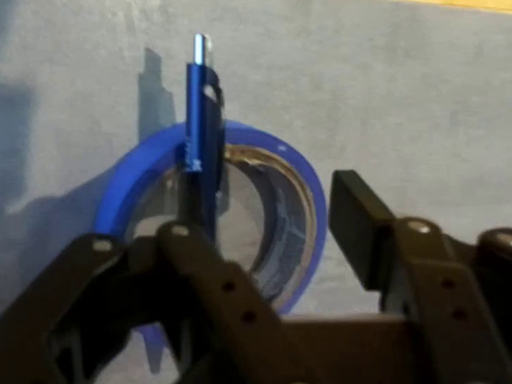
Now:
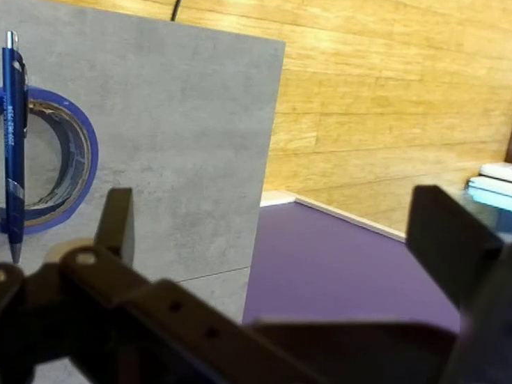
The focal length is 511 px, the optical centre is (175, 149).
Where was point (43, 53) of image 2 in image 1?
[245, 67]
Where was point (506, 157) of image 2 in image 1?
out of view
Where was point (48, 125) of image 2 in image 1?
[248, 179]
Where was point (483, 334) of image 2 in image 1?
on the gripper
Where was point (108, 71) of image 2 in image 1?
[340, 91]
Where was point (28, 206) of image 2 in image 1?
hidden
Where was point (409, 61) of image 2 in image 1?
out of view
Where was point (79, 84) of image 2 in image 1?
[296, 114]
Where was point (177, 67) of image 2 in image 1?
[447, 80]
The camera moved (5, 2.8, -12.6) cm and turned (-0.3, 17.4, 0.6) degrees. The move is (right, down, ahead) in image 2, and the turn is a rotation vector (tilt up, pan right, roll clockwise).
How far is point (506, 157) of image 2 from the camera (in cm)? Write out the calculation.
Match in image 1: out of view, so can't triangulate
Estimated depth ≈ 286.1 cm
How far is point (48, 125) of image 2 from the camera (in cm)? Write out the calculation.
Match in image 1: (248, 179)
Lens distortion: small
With the camera's turn undone = (248, 179) rotated by (0.3, -17.4, -0.6) degrees = (92, 176)
Shift in y = 176 - 125 = 51 px
Pixels from centre = 176 - 149 = 27 px
Depth = (focal length * move down - pixels from centre * move ahead) / shift = (511 * 2.8 - 27 * (-12.6)) / 51 = (1430.8 - (-340.2)) / 51 = 1771 / 51 = 34.7 cm
